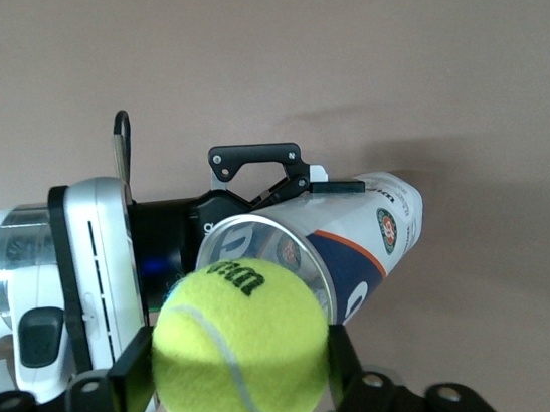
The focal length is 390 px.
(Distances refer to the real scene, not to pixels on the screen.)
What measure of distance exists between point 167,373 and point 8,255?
5.43 inches

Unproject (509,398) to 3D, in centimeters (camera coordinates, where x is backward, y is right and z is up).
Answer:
(-32.5, 19.3, -15.9)

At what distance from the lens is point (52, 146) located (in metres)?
0.622

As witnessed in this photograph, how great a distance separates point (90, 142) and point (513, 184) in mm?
531

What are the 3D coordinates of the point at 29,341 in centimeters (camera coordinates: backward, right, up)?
(-19.5, -12.5, -6.9)

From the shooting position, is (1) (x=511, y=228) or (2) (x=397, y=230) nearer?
(2) (x=397, y=230)

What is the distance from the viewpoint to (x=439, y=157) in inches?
12.59

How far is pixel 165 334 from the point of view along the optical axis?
12.7cm

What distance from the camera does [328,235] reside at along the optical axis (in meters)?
0.192

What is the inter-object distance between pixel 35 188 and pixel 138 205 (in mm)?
546

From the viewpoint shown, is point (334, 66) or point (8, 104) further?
point (8, 104)

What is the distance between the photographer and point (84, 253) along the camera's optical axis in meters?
0.173

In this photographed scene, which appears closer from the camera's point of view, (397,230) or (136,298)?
(136,298)

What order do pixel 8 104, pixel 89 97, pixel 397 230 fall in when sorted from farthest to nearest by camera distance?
pixel 8 104, pixel 89 97, pixel 397 230

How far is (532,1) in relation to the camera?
270 millimetres

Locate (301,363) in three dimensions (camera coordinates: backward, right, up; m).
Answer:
(-0.123, 0.008, -0.050)

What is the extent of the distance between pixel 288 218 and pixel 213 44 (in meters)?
0.301

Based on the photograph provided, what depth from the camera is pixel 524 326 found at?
309 millimetres

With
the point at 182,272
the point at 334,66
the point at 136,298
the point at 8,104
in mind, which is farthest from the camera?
the point at 8,104

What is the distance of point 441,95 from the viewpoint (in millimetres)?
310

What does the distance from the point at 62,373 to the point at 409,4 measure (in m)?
0.347

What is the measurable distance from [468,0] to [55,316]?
345mm

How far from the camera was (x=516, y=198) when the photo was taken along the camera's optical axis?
0.297m
